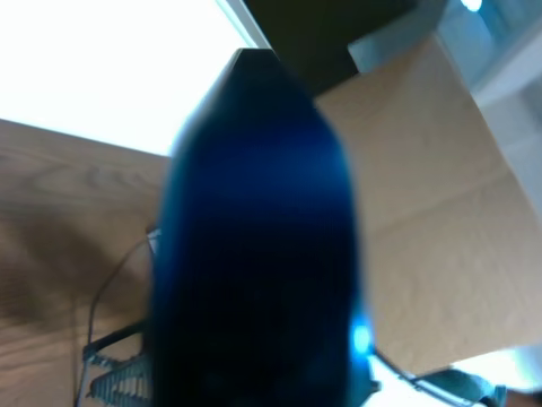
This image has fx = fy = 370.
Between the spot at pixel (507,206) and the spot at pixel (529,127), what's closest to the camera? the spot at pixel (507,206)
How much is the distance from the spot at pixel (422,309) to the spot at pixel (529,127)? A rough figure will do. 282 centimeters
What's the z-distance of the spot at pixel (2,310) from the camera? A rough figure will do. 40 centimeters
